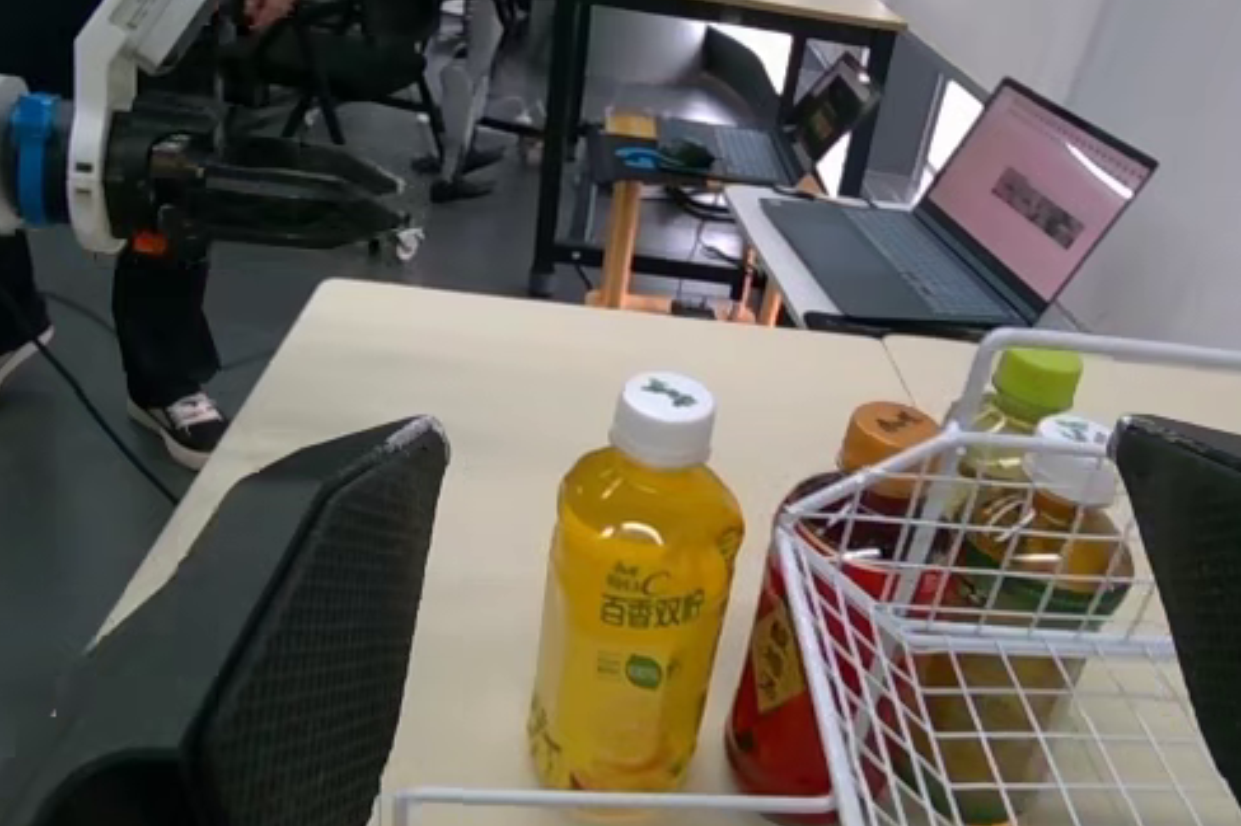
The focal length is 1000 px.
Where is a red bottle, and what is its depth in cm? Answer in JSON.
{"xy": [779, 687], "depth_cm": 33.5}
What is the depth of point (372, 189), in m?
0.41
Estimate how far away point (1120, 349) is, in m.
0.20
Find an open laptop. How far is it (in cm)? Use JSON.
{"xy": [1013, 202], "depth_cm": 112.7}
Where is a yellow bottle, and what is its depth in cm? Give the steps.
Location: (629, 606)
Edges: (546, 571), (728, 594)
Apparent size = sqrt((728 - 546)**2 + (594 - 571)**2) = 183 px
Actual size ~ 5.8 cm
Distance = focal length * actual size / apparent size = 1000 * 5.8 / 183 = 31.7 cm
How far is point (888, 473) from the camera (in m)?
0.21
